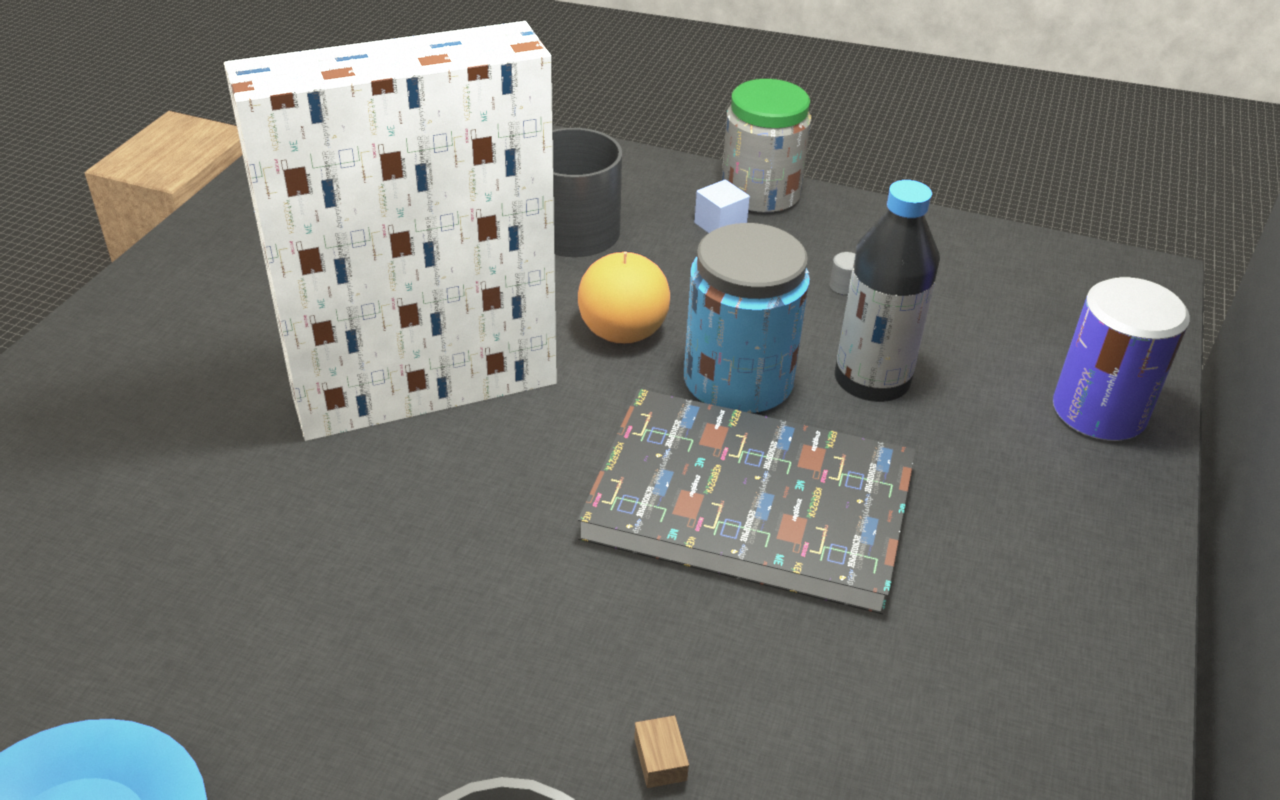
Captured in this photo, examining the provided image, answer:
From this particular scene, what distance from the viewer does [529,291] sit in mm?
925

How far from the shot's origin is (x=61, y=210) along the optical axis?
2839mm

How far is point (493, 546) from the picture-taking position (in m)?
0.863

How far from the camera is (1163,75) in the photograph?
11.367ft

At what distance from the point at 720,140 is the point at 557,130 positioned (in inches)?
82.91

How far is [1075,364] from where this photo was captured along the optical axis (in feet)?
3.105

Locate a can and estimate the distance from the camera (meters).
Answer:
(1120, 358), 0.910 meters

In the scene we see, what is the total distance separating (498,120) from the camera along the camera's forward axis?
0.824 metres

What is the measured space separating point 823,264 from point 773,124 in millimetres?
136

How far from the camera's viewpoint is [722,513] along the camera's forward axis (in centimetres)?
86.5

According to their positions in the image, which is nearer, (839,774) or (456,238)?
(839,774)

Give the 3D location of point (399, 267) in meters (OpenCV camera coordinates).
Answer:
(-0.170, -0.094, 0.869)

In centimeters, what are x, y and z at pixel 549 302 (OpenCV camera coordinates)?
(-6.9, -7.5, 93.9)

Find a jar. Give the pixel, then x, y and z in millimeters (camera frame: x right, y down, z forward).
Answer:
[767,143], at (118, -238, 1140)

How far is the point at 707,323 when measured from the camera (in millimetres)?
926

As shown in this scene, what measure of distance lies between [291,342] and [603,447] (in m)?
0.243

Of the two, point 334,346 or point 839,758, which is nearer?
point 839,758

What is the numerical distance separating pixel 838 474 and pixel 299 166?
431 millimetres
